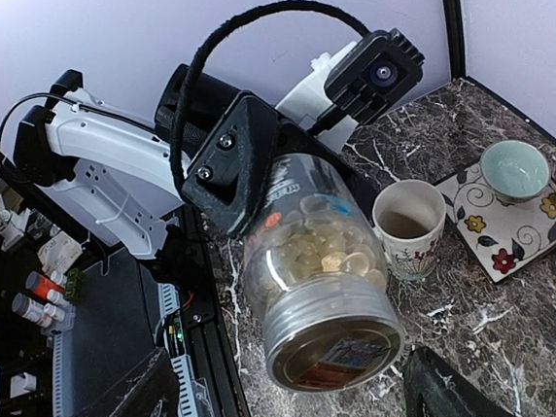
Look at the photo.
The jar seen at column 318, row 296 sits 3.0 cm from the gripper's fingertips.
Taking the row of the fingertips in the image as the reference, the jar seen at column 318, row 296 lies above it.
